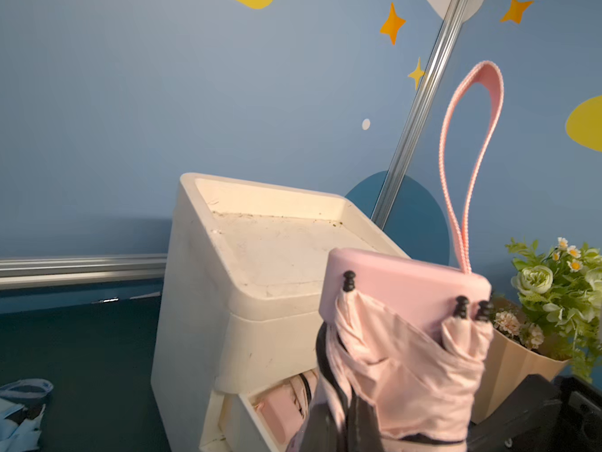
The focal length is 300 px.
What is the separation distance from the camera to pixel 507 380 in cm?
44.0

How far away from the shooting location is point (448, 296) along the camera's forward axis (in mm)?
83

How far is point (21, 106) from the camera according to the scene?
1.362ft

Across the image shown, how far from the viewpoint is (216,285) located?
25.7cm

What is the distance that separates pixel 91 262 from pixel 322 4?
1.764 ft

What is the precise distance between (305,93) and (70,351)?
0.524m

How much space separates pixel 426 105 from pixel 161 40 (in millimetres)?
582

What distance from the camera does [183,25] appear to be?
1.479 ft

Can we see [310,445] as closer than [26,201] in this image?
Yes

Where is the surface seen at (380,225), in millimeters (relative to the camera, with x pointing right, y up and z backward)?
(238, -1, -861)

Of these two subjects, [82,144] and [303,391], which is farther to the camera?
[82,144]

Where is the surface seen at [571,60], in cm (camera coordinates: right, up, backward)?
(50.8, 29.1, -50.9)

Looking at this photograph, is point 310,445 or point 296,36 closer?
point 310,445

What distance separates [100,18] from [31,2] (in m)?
0.058

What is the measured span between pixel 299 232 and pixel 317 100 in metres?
0.324

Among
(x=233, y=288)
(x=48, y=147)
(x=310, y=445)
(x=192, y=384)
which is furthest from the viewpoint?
(x=48, y=147)

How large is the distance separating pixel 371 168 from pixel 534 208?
0.381m

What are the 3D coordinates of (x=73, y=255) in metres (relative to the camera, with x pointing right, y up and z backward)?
(-0.343, -0.043, -0.511)

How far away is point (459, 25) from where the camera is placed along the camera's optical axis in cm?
66.7

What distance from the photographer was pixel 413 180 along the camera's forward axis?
782mm

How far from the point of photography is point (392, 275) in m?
0.085

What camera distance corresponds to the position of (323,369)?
0.089m

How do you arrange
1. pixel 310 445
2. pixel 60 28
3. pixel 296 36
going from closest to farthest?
pixel 310 445, pixel 60 28, pixel 296 36
